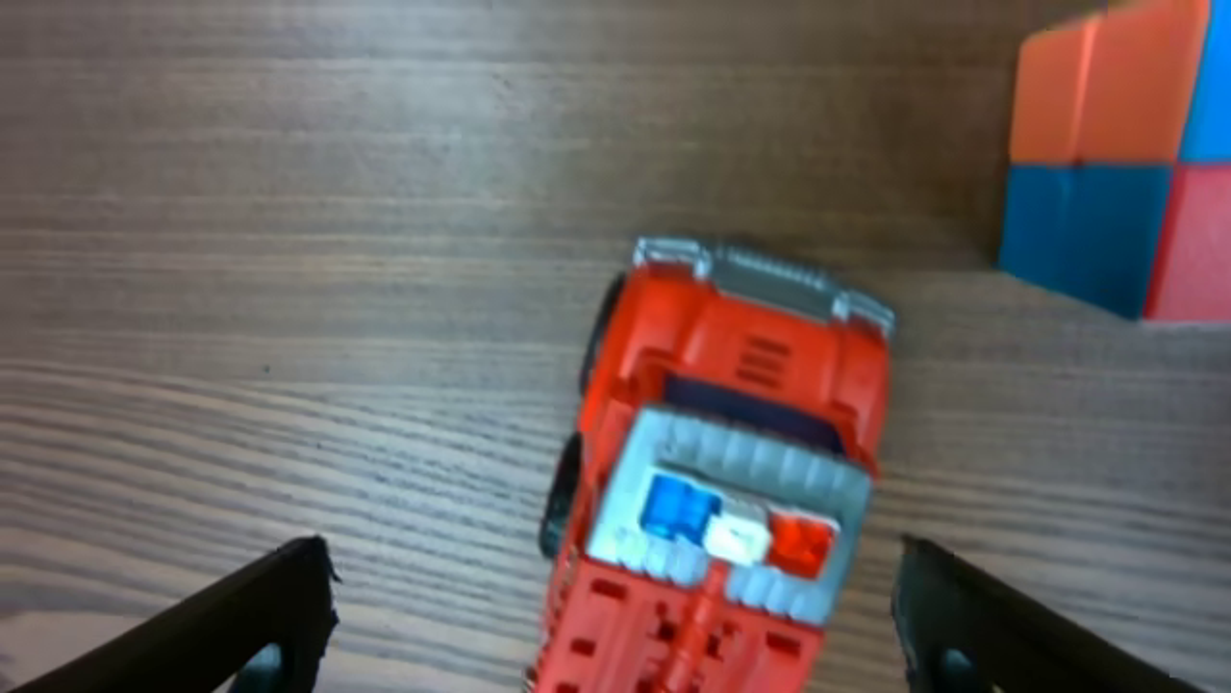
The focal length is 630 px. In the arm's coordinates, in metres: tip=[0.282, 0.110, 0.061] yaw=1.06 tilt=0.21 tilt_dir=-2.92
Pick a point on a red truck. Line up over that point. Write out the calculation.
Red truck: at (722, 462)
Spot straight below the gripper: (614, 550)
Error right in the image: about 0.015 m
Error up in the image: about 0.016 m
Image right, in the arm's axes = (cos(yaw), sin(yaw)) = (cos(1.06), sin(1.06)) = (0.489, 0.872)
Image up, in the arm's axes = (-sin(yaw), cos(yaw)) = (-0.872, 0.489)
Move = error right * image right + error up * image up = 0.015 * (0.489, 0.872) + 0.016 * (-0.872, 0.489) = (-0.007, 0.021) m
Target = tip + move = (0.282, 0.110) + (-0.007, 0.021) = (0.275, 0.131) m
Distance to move = sqrt((-0.007)^2 + 0.021^2) = 0.022 m
Lined up already (within 0.02 m)? 0.022 >= 0.02, so no
